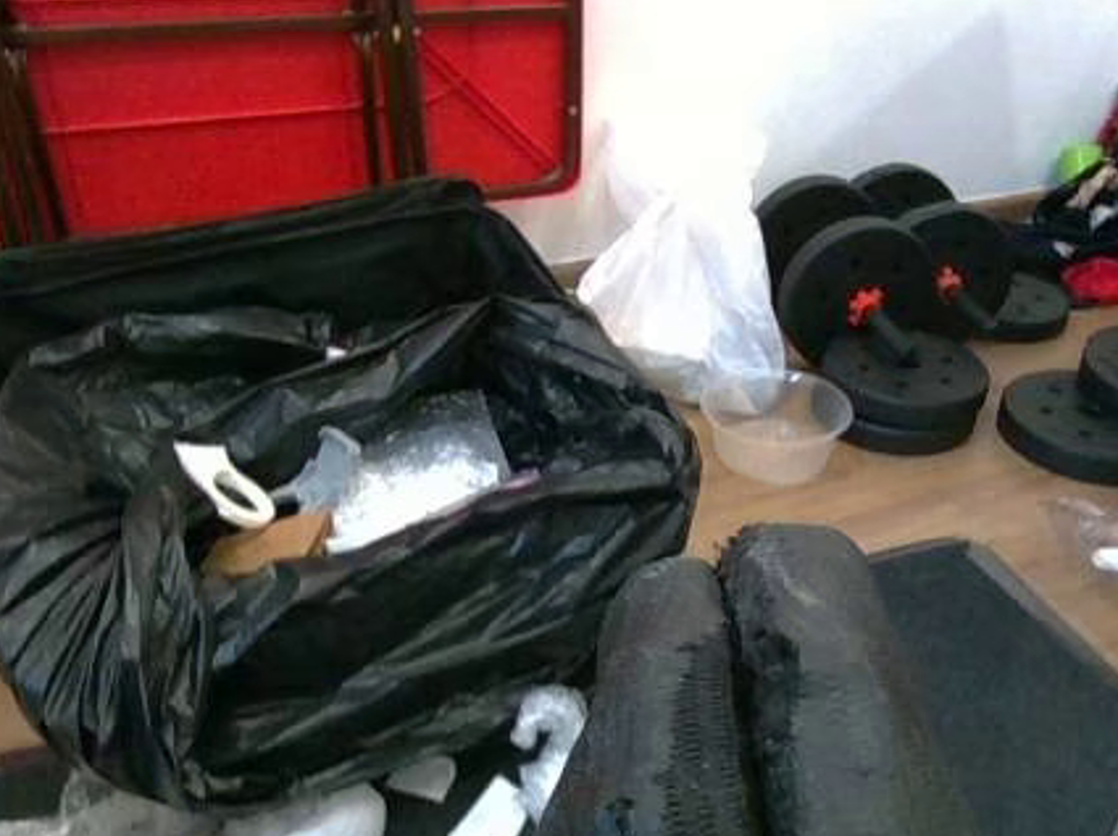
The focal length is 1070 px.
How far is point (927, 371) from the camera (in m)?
1.244
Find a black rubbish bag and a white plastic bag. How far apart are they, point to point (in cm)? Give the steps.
Black rubbish bag: pixel (211, 692), depth: about 66.5 cm
White plastic bag: pixel (677, 290), depth: about 126.7 cm
Offset across the image: about 43.5 cm
Depth offset = 126.7 - 66.5 = 60.2 cm
Total distance = sqrt(offset across the image^2 + depth offset^2) = sqrt(43.5^2 + 60.2^2) = 74.3 cm
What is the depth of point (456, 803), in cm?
76.9
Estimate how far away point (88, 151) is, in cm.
107.1
